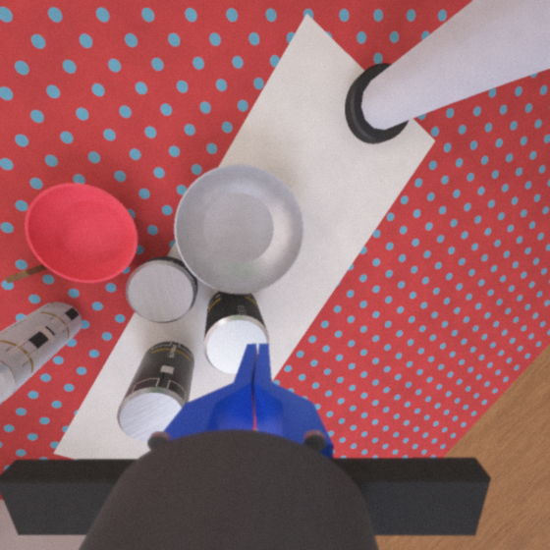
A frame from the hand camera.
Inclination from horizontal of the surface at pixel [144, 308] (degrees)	1°
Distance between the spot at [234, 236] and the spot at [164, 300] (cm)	12 cm
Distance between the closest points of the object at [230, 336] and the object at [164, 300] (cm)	2 cm
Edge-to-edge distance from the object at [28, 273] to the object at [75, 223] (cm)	1 cm
